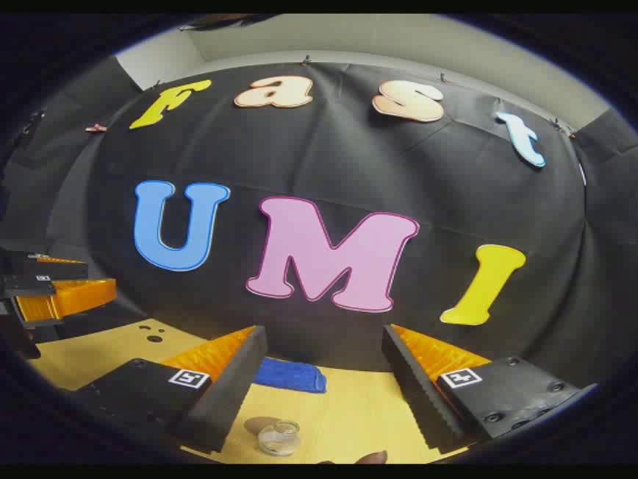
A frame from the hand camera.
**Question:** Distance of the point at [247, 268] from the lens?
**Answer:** 21.6 in

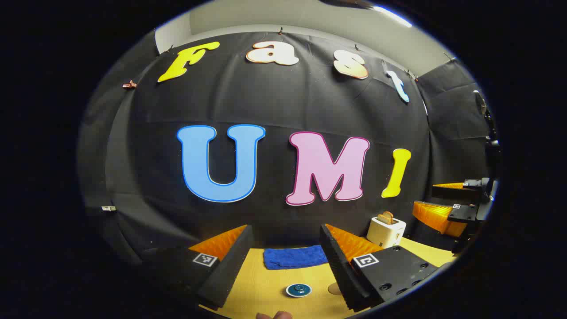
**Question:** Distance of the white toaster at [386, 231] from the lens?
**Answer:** 19.2 in

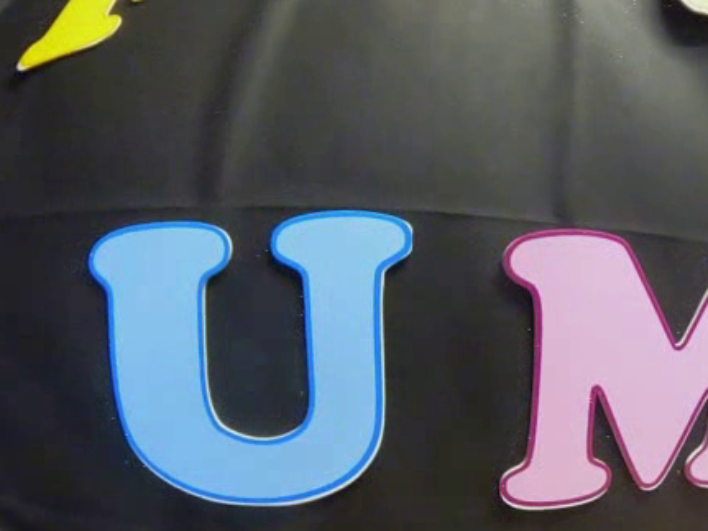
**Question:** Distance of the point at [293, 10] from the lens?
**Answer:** 21.9 in

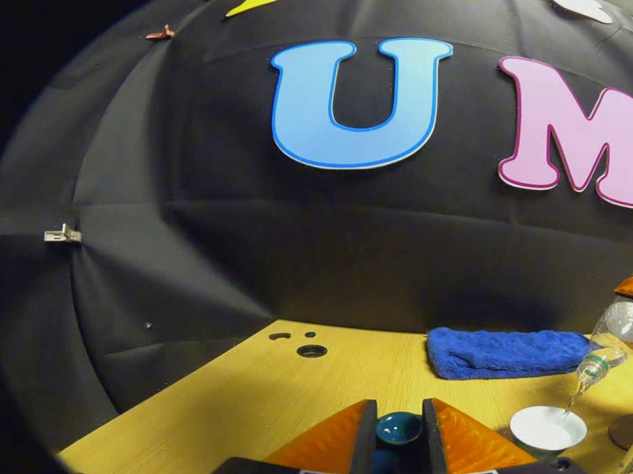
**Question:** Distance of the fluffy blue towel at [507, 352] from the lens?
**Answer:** 14.1 in

